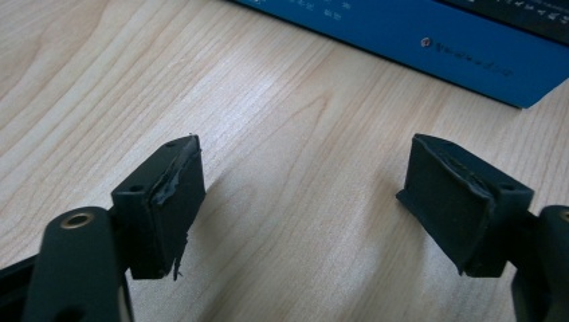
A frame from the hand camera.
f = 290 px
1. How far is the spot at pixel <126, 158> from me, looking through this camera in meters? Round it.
0.11 m or so.
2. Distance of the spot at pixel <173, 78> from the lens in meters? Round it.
Looks like 0.13 m.
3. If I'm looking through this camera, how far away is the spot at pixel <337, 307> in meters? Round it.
0.09 m.
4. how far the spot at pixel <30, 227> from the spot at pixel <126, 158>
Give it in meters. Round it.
roughly 0.04 m
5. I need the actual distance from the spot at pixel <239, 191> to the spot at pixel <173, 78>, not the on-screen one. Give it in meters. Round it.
Close to 0.06 m.
